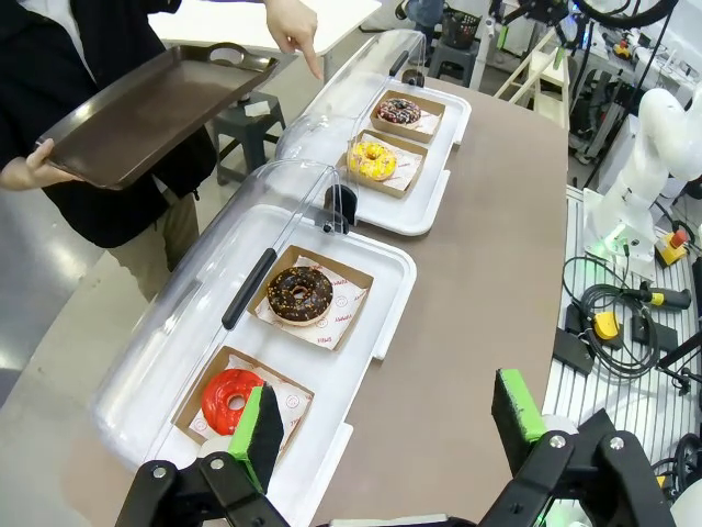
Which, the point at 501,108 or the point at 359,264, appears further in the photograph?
the point at 501,108

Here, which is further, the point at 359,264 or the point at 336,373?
the point at 359,264

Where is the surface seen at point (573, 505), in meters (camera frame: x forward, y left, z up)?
(0.533, -0.397, -0.420)

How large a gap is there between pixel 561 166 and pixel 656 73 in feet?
5.222

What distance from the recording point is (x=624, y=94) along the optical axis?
1698 mm

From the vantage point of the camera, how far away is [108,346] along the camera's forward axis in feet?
4.680

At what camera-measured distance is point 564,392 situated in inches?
26.08

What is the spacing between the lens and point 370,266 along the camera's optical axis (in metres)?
0.617

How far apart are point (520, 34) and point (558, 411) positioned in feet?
10.646

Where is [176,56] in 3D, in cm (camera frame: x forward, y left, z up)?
(56.2, 29.2, 35.8)

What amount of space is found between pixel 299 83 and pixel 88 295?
1.913 m

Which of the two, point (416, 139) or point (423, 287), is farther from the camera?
point (416, 139)

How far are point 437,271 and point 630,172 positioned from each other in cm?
55.0

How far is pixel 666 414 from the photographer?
621mm

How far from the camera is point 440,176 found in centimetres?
71.4

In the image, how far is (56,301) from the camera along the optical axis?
1.521 meters

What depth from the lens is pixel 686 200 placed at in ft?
6.632

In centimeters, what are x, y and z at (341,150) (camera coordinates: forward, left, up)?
(54.0, 1.0, 16.4)

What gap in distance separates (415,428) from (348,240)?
0.993ft

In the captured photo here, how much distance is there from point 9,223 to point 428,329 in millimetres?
2520

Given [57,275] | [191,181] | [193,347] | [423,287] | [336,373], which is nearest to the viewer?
[193,347]

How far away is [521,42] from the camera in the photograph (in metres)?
2.782

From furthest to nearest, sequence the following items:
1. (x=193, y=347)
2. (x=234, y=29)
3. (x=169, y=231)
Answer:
1. (x=234, y=29)
2. (x=169, y=231)
3. (x=193, y=347)
